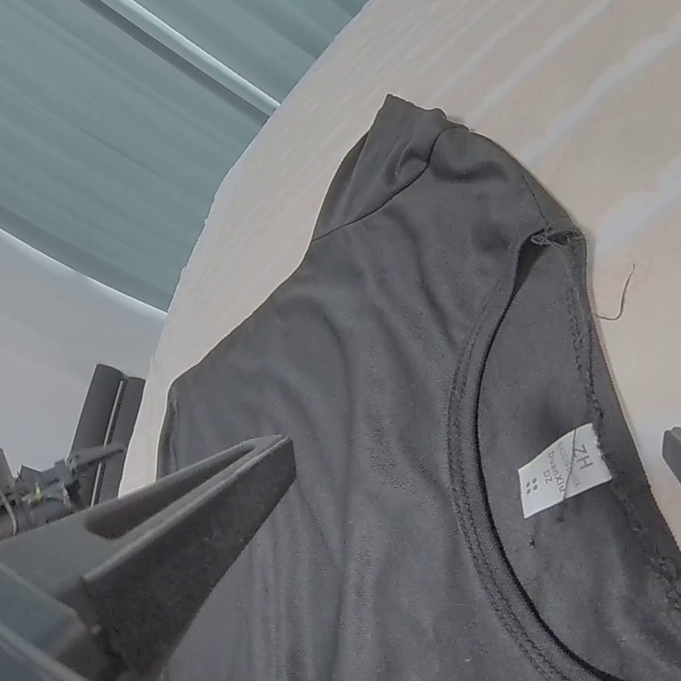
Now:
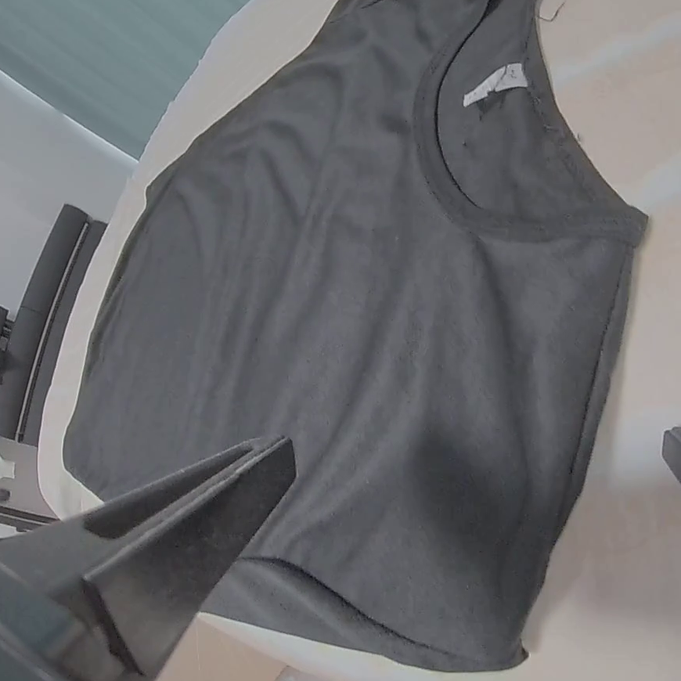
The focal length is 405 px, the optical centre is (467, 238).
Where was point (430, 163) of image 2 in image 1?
[492, 565]
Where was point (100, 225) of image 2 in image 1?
[136, 382]
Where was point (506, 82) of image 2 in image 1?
[578, 462]
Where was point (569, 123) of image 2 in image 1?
[679, 537]
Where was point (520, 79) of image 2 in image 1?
[598, 456]
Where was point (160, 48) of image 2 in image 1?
[168, 203]
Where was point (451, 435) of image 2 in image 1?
out of view
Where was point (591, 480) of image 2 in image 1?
out of view
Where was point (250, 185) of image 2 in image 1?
hidden
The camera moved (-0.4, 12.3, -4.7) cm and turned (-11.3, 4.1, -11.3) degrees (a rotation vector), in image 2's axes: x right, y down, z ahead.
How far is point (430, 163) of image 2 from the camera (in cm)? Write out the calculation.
Same point in image 1: (492, 565)
Lens distortion: too large to triangulate
Depth by eye ≈ 18.6 cm
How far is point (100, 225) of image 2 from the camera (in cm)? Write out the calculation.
Same point in image 1: (136, 382)
Lens distortion: too large to triangulate
Depth by eye ≈ 172.7 cm
